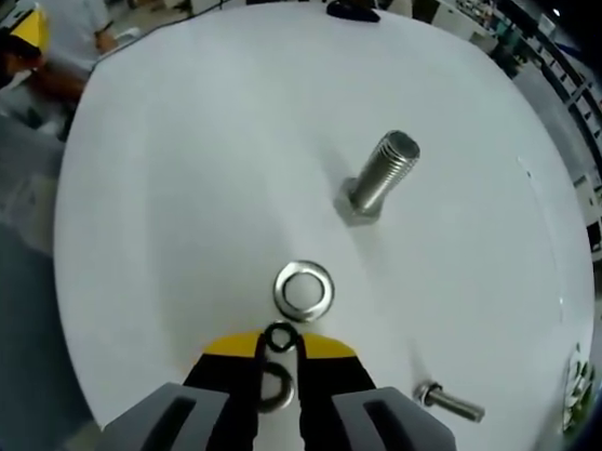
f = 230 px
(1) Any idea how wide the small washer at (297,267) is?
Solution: roughly 3.4 centimetres
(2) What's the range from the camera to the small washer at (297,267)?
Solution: roughly 13.0 centimetres
